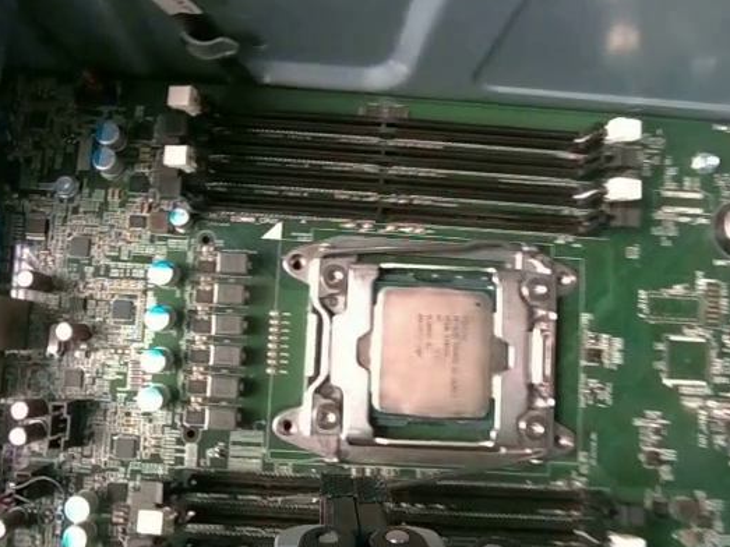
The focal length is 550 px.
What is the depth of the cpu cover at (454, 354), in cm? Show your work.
Actual size: about 8.4 cm
Edges: (307, 348), (555, 359)
Size in pixels = sqrt((555 - 307)^2 + (359 - 348)^2) = 248 px
Depth = focal length * actual size / size in pixels = 550 * 8.4 / 248 = 18.6 cm
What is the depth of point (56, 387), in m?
0.185
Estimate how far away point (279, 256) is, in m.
0.192
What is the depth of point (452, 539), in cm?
17.9
